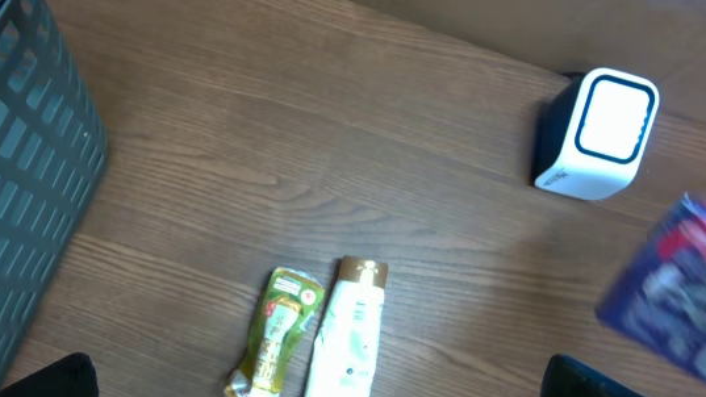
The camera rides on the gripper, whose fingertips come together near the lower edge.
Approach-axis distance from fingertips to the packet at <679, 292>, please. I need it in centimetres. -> 18.9 cm
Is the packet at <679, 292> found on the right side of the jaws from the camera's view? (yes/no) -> Yes
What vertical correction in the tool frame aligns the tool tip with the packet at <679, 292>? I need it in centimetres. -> 10.8 cm down
